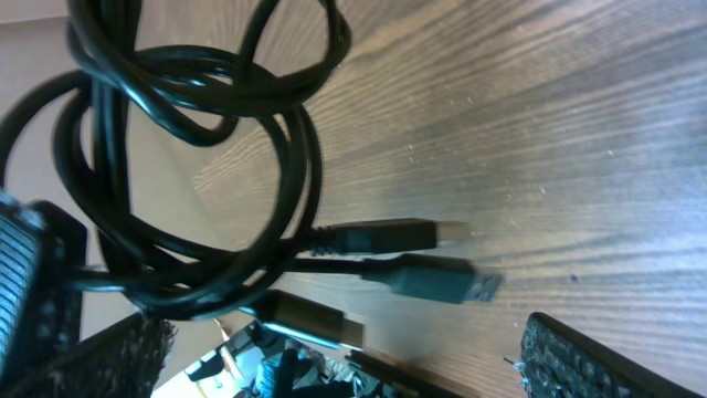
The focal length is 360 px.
1. what depth is the point at (542, 243) at
In centimetres, please. A rough figure will do.
23 centimetres
2. what depth is the point at (652, 173) at
In centimetres, please. A rough figure will do.
17 centimetres
3. what depth is the point at (383, 326) at
In centimetres, please. A rough figure will do.
45 centimetres
4. what depth is the point at (452, 220) at
In centimetres, please. A rough figure will do.
28 centimetres
